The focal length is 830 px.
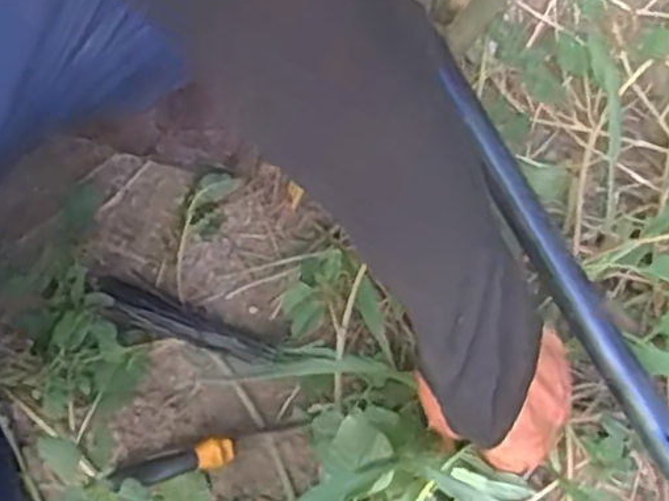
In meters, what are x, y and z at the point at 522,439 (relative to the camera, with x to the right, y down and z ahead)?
(0.096, 0.097, 0.421)

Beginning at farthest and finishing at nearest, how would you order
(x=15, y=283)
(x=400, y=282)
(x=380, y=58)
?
(x=15, y=283) → (x=400, y=282) → (x=380, y=58)

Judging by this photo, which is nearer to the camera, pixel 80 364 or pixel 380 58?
pixel 380 58

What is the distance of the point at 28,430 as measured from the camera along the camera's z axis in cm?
60.4

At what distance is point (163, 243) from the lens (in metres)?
0.62

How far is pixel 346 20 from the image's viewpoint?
28.9cm

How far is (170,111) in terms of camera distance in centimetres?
58.3

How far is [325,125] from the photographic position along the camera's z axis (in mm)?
317

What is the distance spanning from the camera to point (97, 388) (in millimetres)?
580

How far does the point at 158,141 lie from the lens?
595 millimetres

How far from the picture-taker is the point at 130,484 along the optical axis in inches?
21.10

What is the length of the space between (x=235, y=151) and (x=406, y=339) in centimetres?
18.9

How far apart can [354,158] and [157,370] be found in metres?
0.34

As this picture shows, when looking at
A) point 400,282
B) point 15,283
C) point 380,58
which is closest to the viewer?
point 380,58

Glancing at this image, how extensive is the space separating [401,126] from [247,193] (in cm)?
32.7

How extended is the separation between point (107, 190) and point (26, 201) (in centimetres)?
5.9

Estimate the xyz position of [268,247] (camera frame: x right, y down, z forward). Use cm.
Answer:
(-5.0, -0.2, 62.8)

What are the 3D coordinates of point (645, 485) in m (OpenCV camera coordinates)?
(0.210, 0.158, 0.555)

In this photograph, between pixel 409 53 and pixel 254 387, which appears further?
pixel 254 387

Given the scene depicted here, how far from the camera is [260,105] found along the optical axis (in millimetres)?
317

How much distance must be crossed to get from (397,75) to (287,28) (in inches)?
1.73
